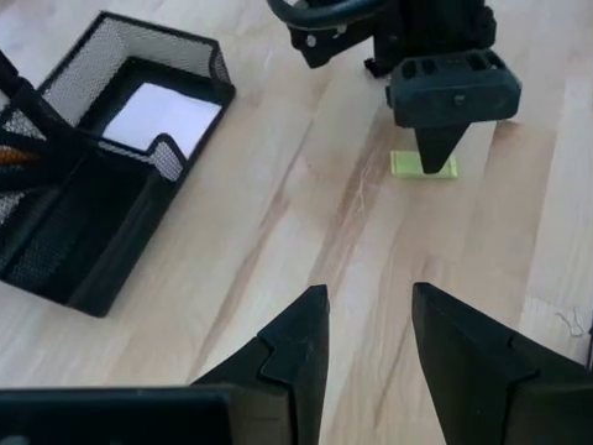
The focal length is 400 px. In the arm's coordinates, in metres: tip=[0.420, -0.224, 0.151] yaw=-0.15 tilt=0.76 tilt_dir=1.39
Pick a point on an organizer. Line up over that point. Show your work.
Organizer: pixel (53, 195)
Going straight down, the gripper lands at: (339, 354)
Gap right in the image ~ -0.202 m
Gap up in the image ~ 0.106 m
Image right, in the arm's axes = (cos(yaw), sin(yaw)) = (cos(-0.15), sin(-0.15)) = (0.989, -0.149)
Image up, in the arm's axes = (-sin(yaw), cos(yaw)) = (0.149, 0.989)
Move = gap right * image right + gap up * image up = -0.202 * (0.989, -0.149) + 0.106 * (0.149, 0.989) = (-0.184, 0.135) m
Goal = tip + move = (0.420, -0.224) + (-0.184, 0.135) = (0.236, -0.089) m
Distance to move = sqrt((-0.184)**2 + 0.135**2) = 0.228 m
Lined up to begin with (within 0.02 m)? 0.228 >= 0.02, so no
